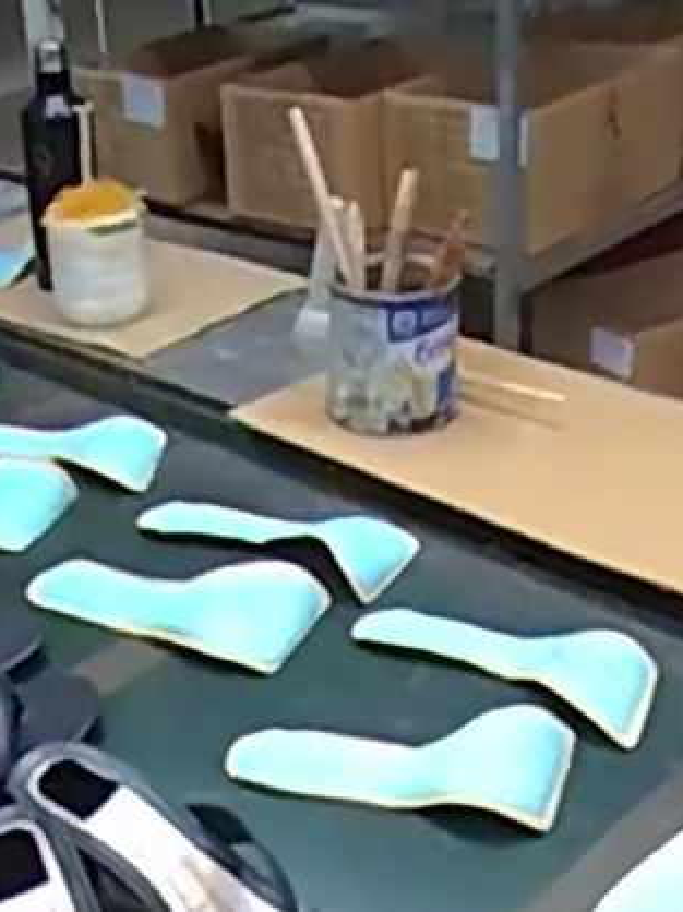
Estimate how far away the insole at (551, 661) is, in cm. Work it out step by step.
Opposite edges: (359, 617), (643, 729)
True size ≈ 18.8 cm
Size in pixels = √((643 - 359)² + (729 - 617)²) = 305 px
Focal length ≈ 1500 px
Depth = focal length · true size / size in pixels = 1500 · 18.8 / 305 = 92.5 cm
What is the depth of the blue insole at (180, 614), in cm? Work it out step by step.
Opposite edges: (38, 573), (297, 649)
True size ≈ 18.1 cm
Size in pixels = √((297 - 38)² + (649 - 573)²) = 270 px
Depth = focal length · true size / size in pixels = 1500 · 18.1 / 270 = 100.6 cm
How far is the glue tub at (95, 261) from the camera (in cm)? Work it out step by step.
Opposite edges: (97, 178), (97, 327)
True size ≈ 14.2 cm
Size in pixels = 327 - 178 = 149 px
Depth = focal length · true size / size in pixels = 1500 · 14.2 / 149 = 143.0 cm
